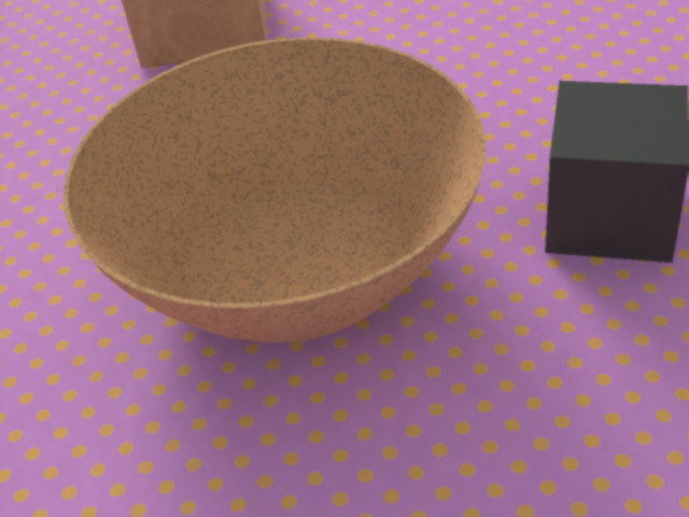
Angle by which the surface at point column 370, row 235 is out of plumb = 90°
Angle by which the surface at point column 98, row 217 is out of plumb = 28°
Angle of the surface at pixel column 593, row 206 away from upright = 0°
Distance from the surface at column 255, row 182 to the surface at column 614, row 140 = 106 millimeters
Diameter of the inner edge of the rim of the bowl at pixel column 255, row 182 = 104 millimeters
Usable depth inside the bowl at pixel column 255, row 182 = 36 millimeters
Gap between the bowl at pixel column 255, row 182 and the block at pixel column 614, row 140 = 17 millimeters
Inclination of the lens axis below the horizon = 44°
